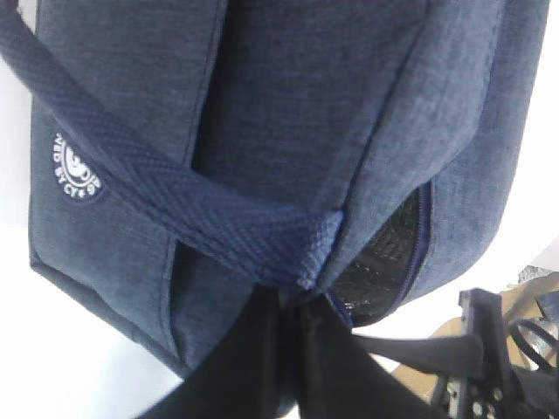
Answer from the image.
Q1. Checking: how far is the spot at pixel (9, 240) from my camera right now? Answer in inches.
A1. It's 9.3 inches away.

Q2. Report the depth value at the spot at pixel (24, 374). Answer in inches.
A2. I'd estimate 9.7 inches.

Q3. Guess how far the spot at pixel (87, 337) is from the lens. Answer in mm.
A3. Around 263 millimeters.

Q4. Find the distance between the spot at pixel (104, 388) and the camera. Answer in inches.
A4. Approximately 10.7 inches.

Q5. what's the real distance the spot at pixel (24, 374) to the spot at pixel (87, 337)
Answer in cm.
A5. About 3.7 centimeters.

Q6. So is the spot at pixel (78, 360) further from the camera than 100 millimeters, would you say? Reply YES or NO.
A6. YES

